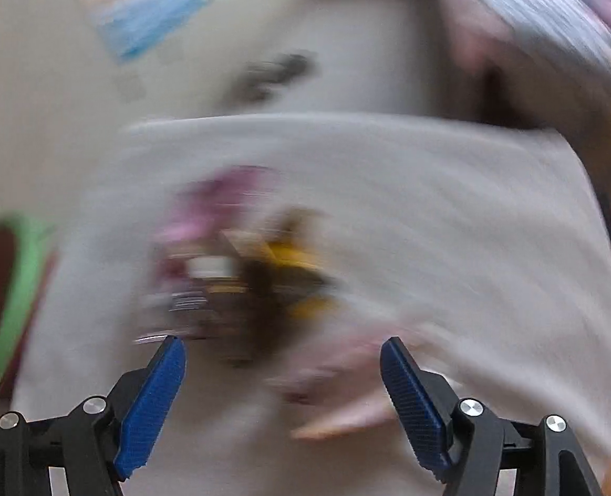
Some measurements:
depth from camera for the yellow-brown wrapper at (287,274)
A) 12.4cm B) 8.5cm C) 26.4cm D) 18.1cm
D
What depth would a depth sensor at the camera report for the pink wrapper at (219,211)?
A) 20.4cm B) 12.4cm C) 7.5cm D) 4.6cm
A
Looking at this photo, is the surface at (182,88) farther from the camera than the surface at (262,409)?
A) No B) Yes
B
which one closer to camera, the surface at (281,360) or the surface at (225,86)?
A) the surface at (281,360) B) the surface at (225,86)
A
What's the range from the camera to the surface at (319,468)?
A) 4.8cm B) 7.1cm C) 10.6cm D) 15.9cm
D
The surface at (311,7) is how far from the camera?
A) 305.3cm B) 150.8cm
B
Tell me the distance from the viewpoint to the surface at (452,348).
A) 18.5cm B) 8.9cm
A
how far away is the yellow-brown wrapper at (287,274) from the surface at (452,348)
A) 11.6cm B) 21.7cm C) 6.2cm
A
